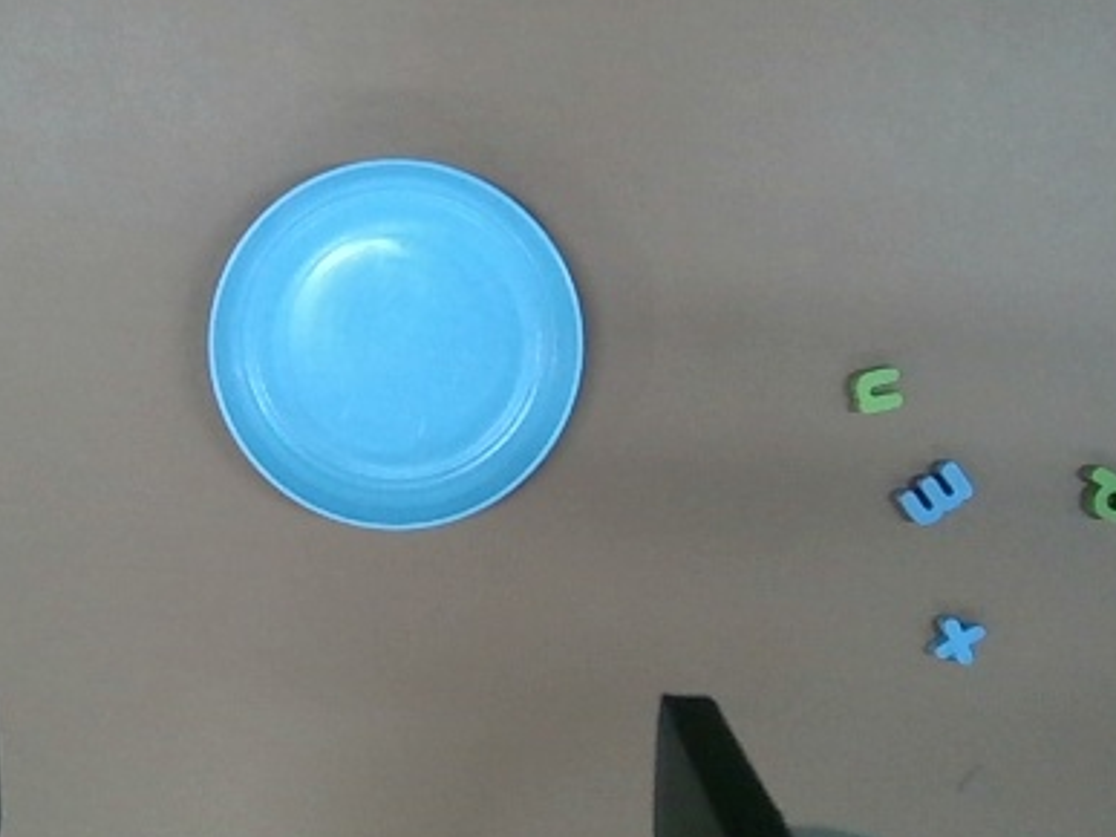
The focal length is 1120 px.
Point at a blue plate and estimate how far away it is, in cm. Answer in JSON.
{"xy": [396, 336], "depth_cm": 61.7}
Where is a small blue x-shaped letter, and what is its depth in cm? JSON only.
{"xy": [958, 639], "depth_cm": 63.6}
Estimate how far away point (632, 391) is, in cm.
62.4
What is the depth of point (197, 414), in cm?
62.8
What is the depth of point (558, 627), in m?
0.642
